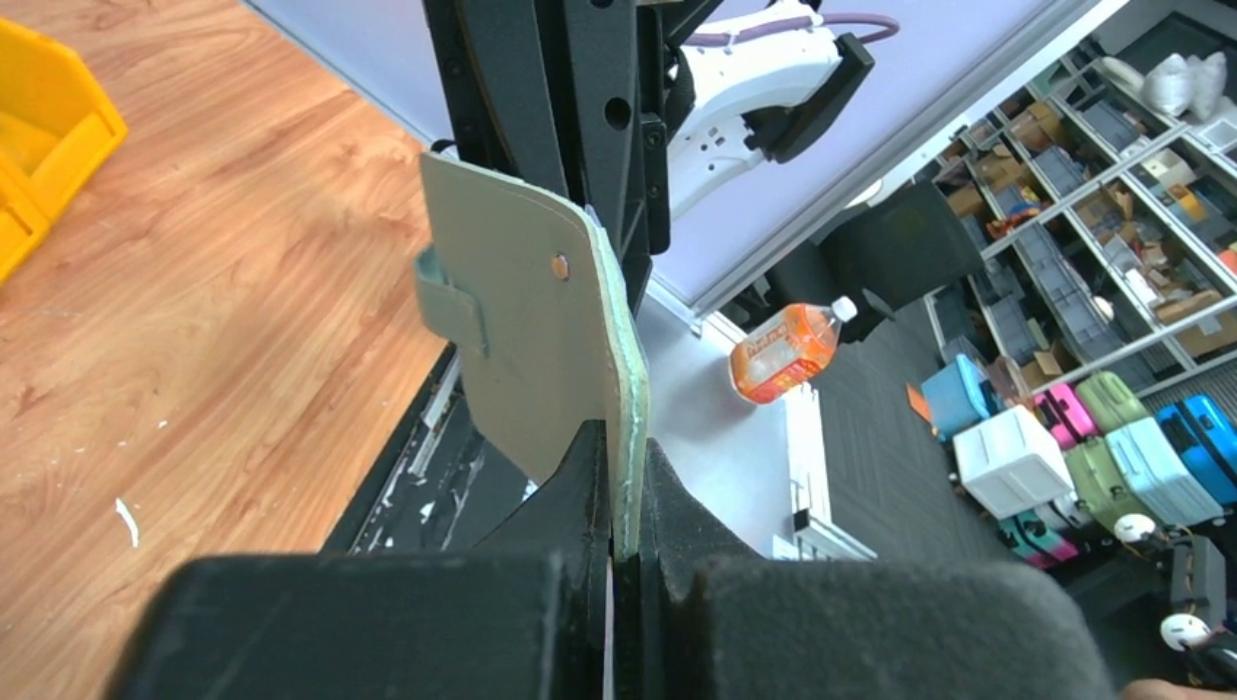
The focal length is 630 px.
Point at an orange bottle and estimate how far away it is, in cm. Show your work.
Pixel: (784, 350)
Edges: (735, 387), (853, 303)
Apparent span = √((853 - 735)² + (387 - 303)²) = 145 px
Physical span ≈ 20.5 cm
Depth = focal length × physical span / apparent span = 630 × 20.5 / 145 = 89.1 cm
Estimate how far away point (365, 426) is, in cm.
53.5
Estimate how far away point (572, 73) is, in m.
0.179
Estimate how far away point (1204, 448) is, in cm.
299.6
